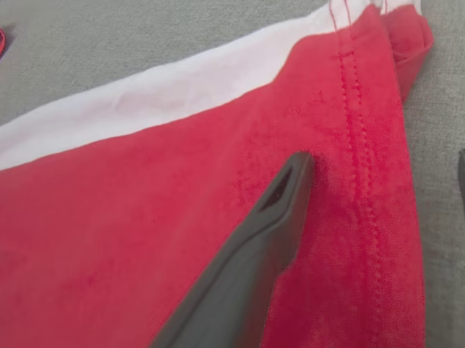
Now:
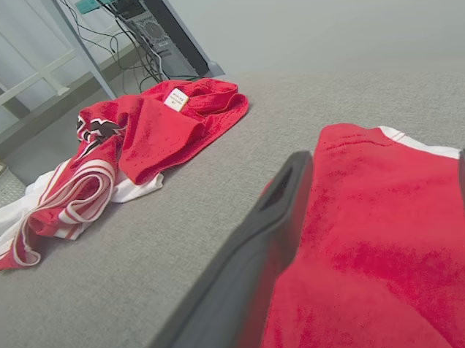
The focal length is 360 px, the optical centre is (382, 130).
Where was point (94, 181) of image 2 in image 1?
out of view
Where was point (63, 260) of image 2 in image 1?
out of view
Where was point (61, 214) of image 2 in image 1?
out of view
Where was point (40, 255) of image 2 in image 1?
out of view
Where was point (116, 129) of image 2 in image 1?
out of view
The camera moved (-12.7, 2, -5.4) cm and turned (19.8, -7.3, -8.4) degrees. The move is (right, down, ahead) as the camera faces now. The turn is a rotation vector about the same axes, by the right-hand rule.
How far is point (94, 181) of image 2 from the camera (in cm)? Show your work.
Match in image 1: out of view, so can't triangulate
Depth: about 33.6 cm
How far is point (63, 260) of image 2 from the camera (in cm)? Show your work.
Match in image 1: out of view, so can't triangulate
Depth: about 31.2 cm
